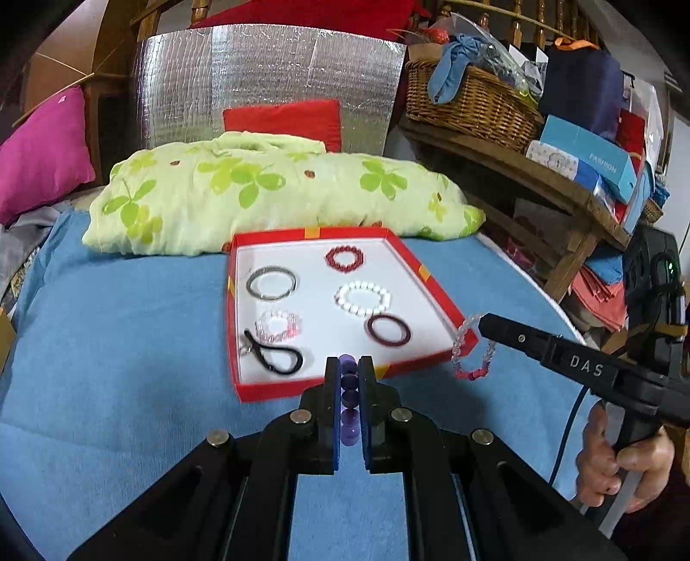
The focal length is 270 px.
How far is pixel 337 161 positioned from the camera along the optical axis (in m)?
0.43

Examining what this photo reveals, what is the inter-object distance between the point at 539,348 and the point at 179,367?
30.6 cm

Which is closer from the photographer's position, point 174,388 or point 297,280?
point 174,388

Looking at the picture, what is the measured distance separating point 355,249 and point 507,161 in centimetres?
46.2

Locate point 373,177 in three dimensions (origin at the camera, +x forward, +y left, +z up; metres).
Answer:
(0.430, -0.051, 0.209)

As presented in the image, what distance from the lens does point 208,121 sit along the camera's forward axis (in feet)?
2.28

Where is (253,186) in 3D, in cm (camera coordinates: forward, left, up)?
(36.0, 13.8, 16.7)

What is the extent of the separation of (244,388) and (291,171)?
1.084 ft

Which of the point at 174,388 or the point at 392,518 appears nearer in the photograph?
the point at 392,518

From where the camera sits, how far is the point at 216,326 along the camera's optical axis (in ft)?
0.90

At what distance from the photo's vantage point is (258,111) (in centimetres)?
70.2

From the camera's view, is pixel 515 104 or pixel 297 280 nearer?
pixel 297 280

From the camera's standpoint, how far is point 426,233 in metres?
0.49

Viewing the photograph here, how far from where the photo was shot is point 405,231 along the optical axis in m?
0.47

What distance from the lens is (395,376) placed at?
25.9 centimetres

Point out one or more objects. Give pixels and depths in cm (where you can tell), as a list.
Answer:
- black hair tie (276, 356)
- wicker basket (470, 104): 52.8 cm
- purple bead bracelet (348, 401)
- red tray (431, 285): 35.8 cm

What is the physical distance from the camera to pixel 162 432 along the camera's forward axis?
17.1 cm

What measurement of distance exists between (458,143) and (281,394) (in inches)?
30.90
